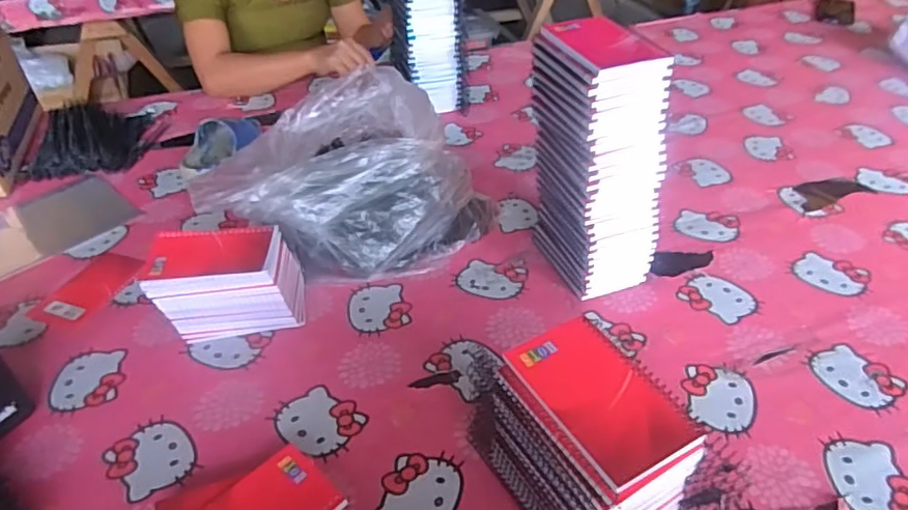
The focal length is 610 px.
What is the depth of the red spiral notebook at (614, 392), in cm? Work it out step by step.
Edge pixels: (544, 332), (660, 464)
Actual size ≈ 12.5 cm
Size in the image = √((660 − 544)² + (464 − 332)²) = 176 px
Depth = focal length × actual size ÷ size in the image = 610 × 12.5 ÷ 176 = 43.3 cm
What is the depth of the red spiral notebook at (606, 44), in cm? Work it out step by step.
Edge pixels: (540, 30), (672, 63)
Actual size ≈ 13.8 cm
Size in the image = √((672 − 540)² + (63 − 30)²) = 136 px
Depth = focal length × actual size ÷ size in the image = 610 × 13.8 ÷ 136 = 61.9 cm
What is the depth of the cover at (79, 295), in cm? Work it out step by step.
Edge pixels: (47, 325), (131, 256)
Actual size ≈ 13.5 cm
Size in the image = √((131 − 47)² + (325 − 256)²) = 109 px
Depth = focal length × actual size ÷ size in the image = 610 × 13.5 ÷ 109 = 75.6 cm
